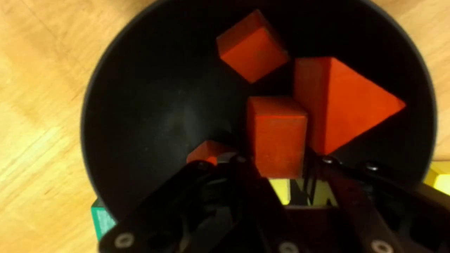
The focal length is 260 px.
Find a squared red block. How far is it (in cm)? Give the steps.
Position in the image: (280, 144)
Edge pixels: (251, 137), (306, 137)
Apparent size = 306 − 251 = 55 px
Real size ≈ 3.0 cm
Distance from the camera = focal length × real size ÷ apparent size = 260 × 3.0 ÷ 55 = 14.2 cm
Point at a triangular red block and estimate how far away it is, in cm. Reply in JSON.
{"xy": [355, 105], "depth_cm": 12.0}
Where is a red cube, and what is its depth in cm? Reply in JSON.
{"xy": [253, 56], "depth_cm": 14.0}
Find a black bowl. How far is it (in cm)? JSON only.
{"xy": [154, 80], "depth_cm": 15.1}
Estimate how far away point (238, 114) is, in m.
0.184
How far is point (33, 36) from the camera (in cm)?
17.2
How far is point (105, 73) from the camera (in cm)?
11.5
